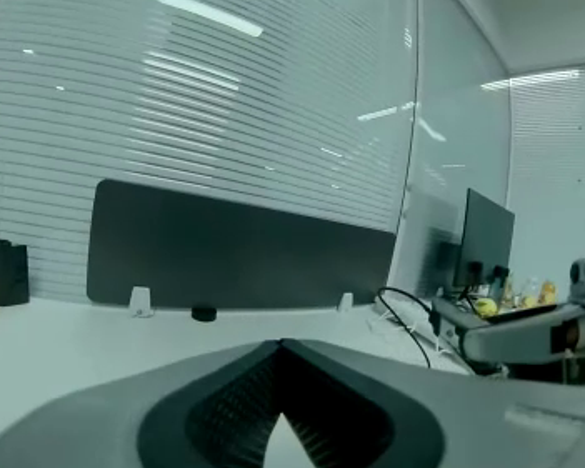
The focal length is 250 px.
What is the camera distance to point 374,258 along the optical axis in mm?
737

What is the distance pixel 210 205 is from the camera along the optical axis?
0.469 metres

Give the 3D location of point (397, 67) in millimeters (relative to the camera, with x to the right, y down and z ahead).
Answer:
(367, -558, 727)

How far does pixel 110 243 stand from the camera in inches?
15.18

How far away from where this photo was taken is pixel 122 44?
0.345 meters

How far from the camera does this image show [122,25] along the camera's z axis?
33.4 cm

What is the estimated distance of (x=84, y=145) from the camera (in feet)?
1.159

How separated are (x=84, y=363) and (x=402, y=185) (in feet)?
3.019

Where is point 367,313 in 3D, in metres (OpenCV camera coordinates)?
(0.222, 0.236, 0.720)

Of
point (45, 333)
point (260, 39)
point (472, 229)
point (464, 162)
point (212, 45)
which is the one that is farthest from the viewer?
point (464, 162)

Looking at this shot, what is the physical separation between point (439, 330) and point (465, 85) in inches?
52.69

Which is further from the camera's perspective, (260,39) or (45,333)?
(260,39)

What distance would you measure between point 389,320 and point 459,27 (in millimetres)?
1459

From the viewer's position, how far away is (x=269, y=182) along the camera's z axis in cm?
55.8

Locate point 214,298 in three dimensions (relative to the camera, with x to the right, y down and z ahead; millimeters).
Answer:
(-164, 140, 510)

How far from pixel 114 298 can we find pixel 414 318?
697 mm

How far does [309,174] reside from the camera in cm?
61.0

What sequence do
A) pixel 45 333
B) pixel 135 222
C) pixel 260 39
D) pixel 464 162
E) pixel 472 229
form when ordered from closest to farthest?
1. pixel 45 333
2. pixel 135 222
3. pixel 260 39
4. pixel 472 229
5. pixel 464 162

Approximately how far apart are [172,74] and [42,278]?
481mm

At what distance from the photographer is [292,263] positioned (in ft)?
1.944

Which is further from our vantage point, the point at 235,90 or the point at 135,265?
the point at 235,90

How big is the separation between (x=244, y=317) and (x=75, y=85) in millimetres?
590

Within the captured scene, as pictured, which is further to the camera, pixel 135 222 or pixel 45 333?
pixel 135 222
